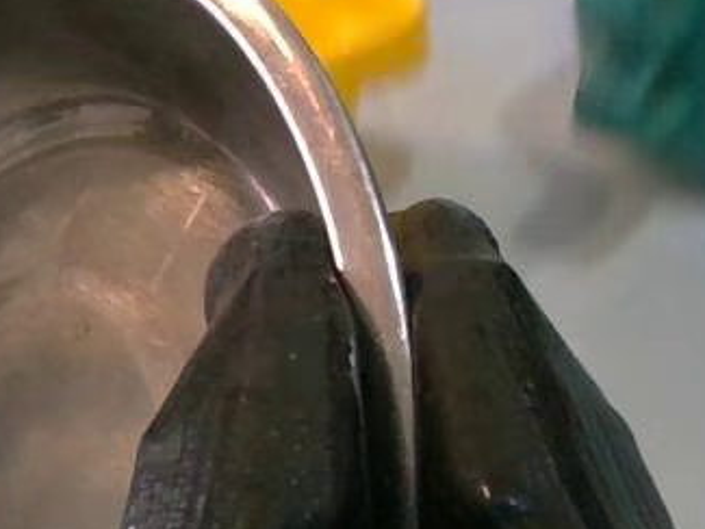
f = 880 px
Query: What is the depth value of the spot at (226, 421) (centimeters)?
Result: 6.2
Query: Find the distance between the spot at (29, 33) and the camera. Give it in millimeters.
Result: 138
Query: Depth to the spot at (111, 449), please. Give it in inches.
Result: 5.2
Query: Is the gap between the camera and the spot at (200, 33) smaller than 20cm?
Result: yep
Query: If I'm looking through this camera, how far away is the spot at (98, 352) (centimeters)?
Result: 14.0
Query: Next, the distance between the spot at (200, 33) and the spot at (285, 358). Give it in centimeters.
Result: 5.7
